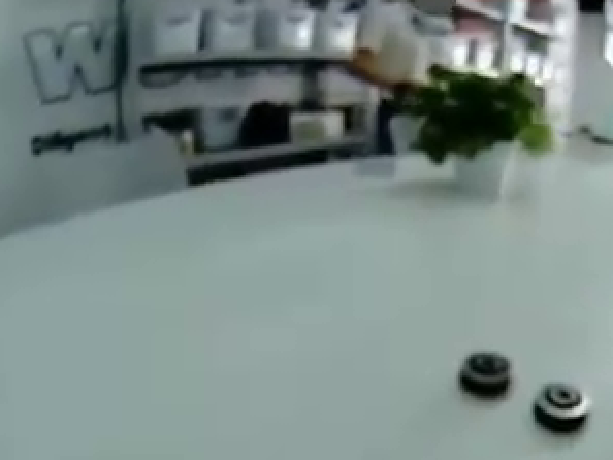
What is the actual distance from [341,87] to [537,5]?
2.442 meters

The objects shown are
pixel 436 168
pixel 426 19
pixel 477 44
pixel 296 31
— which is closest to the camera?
pixel 436 168

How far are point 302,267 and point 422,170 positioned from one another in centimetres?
78.1

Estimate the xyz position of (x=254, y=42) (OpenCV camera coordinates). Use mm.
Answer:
(-337, -1057, 2334)

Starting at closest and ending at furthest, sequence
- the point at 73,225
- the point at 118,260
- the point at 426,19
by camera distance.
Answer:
the point at 118,260, the point at 73,225, the point at 426,19

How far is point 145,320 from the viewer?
0.473 metres

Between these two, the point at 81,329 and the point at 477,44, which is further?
the point at 477,44

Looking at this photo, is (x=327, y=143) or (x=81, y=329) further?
(x=327, y=143)

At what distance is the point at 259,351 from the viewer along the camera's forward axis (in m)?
0.397

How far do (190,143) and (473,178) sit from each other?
1.707m

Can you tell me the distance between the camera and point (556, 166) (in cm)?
137.0

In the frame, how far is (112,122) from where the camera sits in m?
2.452

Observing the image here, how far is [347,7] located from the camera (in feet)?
9.765

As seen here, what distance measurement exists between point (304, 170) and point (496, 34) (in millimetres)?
3188

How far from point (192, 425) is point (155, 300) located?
0.248m

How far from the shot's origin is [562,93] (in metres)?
4.283

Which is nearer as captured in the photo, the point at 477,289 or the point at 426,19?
the point at 477,289

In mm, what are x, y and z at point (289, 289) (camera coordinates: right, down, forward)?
(-20, 71, 523)

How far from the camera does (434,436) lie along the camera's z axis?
26.9cm

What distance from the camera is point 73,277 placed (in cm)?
62.9

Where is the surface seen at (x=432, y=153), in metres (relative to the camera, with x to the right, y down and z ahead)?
(0.282, -0.180, 0.971)

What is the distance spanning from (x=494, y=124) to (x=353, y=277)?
1.815ft

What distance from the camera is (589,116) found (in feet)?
14.346
